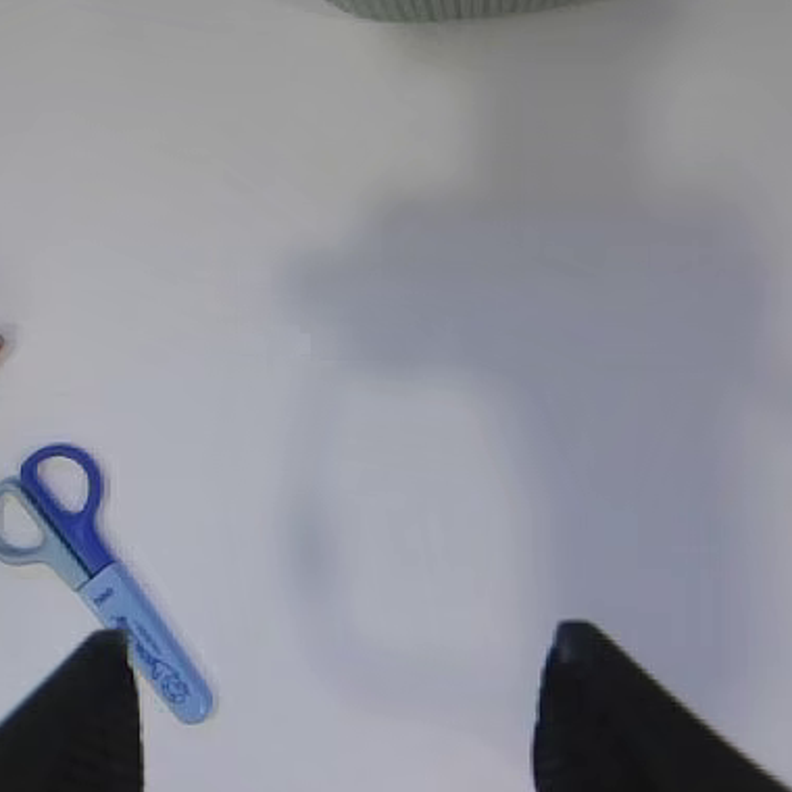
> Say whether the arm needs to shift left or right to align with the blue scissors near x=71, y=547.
left
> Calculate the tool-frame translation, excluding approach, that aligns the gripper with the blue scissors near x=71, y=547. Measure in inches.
3.8 in left, 5.1 in down
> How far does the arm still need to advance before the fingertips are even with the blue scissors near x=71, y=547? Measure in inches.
9.9 in
